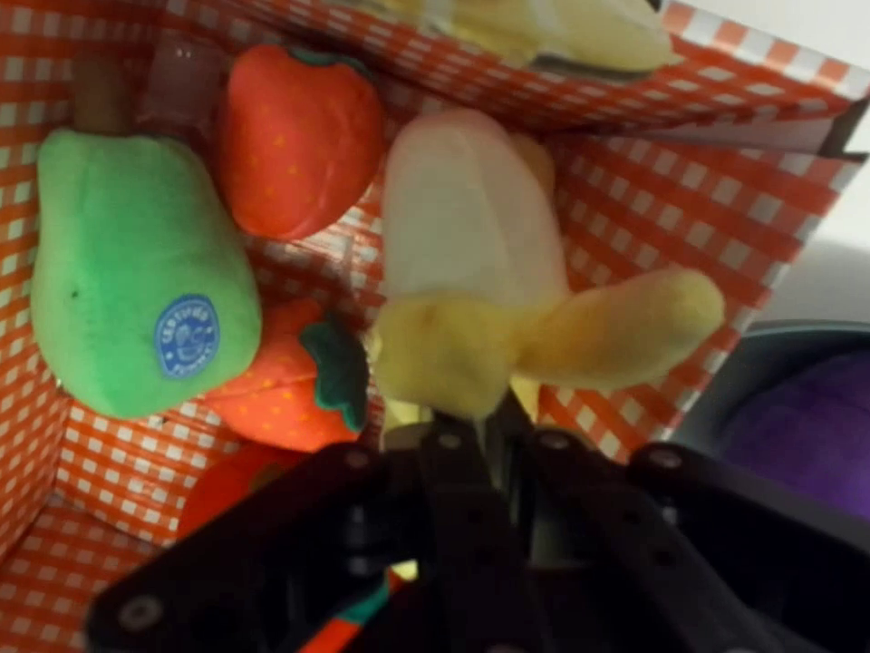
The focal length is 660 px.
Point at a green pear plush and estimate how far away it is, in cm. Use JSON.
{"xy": [143, 297], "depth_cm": 16.4}
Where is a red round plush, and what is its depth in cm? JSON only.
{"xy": [301, 130], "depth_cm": 17.0}
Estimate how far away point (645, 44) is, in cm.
9.8
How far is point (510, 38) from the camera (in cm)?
8.9
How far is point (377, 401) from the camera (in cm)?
25.9
